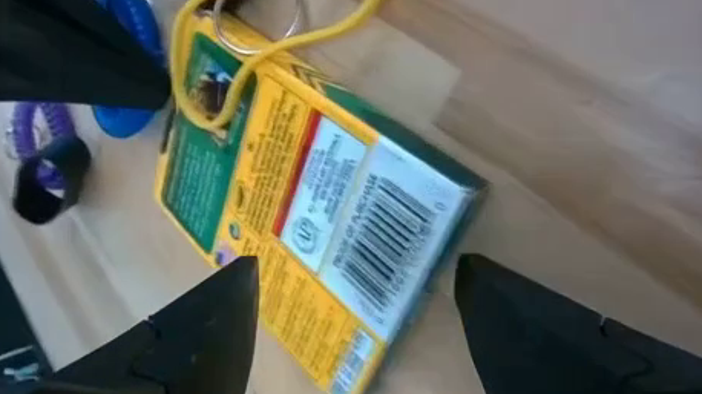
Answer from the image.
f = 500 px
### how much deeper in the frame is point 49,284 than point 687,227
[millimetres] No need to be exact.
224 millimetres

### how much deeper in the frame is point 275,43 than point 486,376
[millimetres] No need to be exact.
36 millimetres

### how much deeper in the frame is point 37,180 than point 290,82
[millimetres] No need to be exact.
109 millimetres

### Report the depth value at point 196,97. [millimetres] No need to be exact.
151 millimetres

### Between point 196,97 and point 37,180, how far is it? [millimetres] No need to be exact.
136 millimetres

### Determine the distance from point 290,82 to point 49,284. [millimetres] No need to be exact.
267 millimetres

### How far off is point 486,376 from point 687,227? [millimetres] No need to be exact.
43 millimetres

